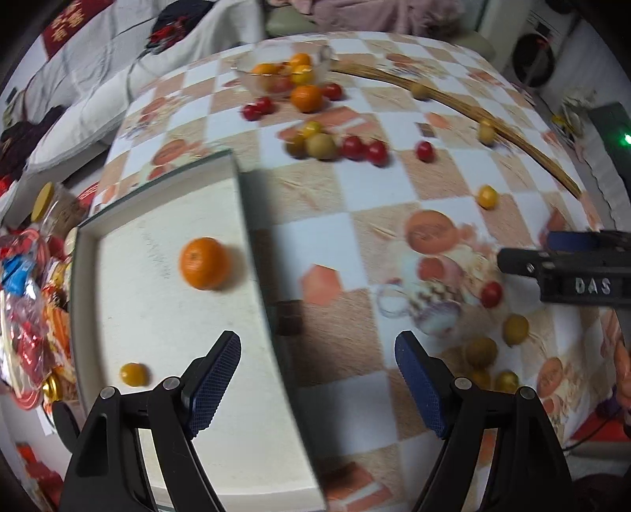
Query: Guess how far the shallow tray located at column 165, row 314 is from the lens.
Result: 17.3 centimeters
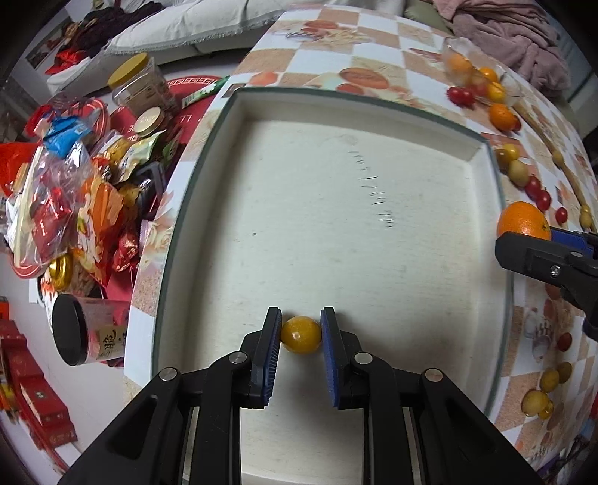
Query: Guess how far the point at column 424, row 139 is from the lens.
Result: 15.6 centimeters
